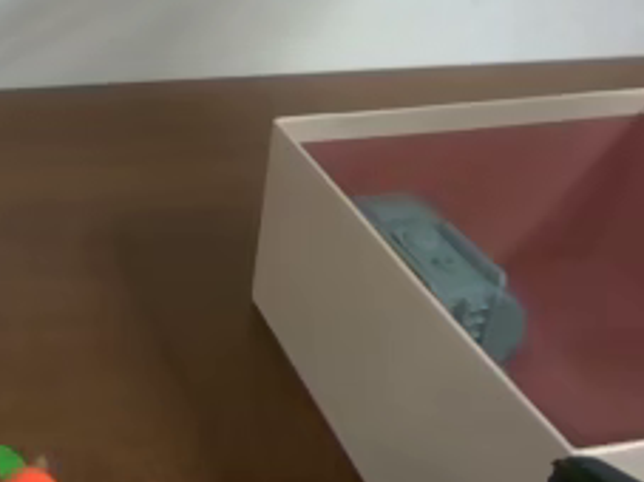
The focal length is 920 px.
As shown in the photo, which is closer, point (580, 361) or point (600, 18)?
point (580, 361)

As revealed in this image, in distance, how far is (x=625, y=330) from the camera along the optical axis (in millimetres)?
457

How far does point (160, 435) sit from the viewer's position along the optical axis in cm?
35.1

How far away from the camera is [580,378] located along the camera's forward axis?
0.423m

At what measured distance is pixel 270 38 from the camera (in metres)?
0.655

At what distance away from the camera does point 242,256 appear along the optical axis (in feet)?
1.524

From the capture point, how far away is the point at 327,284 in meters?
0.361

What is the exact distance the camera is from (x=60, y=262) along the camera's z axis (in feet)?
1.427

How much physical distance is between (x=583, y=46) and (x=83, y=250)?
47.3cm

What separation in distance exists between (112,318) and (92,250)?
5.7 centimetres

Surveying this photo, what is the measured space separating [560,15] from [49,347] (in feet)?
1.671

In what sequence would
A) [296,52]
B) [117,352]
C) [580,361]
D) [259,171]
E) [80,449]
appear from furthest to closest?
1. [296,52]
2. [259,171]
3. [580,361]
4. [117,352]
5. [80,449]

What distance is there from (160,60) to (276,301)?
0.928ft

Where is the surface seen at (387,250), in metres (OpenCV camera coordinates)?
(0.020, 0.003, 0.315)

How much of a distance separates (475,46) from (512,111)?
1.010 ft

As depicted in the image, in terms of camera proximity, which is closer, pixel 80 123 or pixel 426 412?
pixel 426 412

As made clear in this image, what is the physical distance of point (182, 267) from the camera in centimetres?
44.9

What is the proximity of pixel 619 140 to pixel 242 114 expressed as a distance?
237 mm

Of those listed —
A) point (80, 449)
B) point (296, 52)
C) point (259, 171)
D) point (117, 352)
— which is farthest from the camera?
point (296, 52)

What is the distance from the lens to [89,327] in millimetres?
399

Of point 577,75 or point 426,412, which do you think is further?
point 577,75

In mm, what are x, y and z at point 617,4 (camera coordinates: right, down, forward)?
(218, -181, 756)

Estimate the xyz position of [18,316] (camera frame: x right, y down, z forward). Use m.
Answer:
(-0.134, 0.034, 0.396)
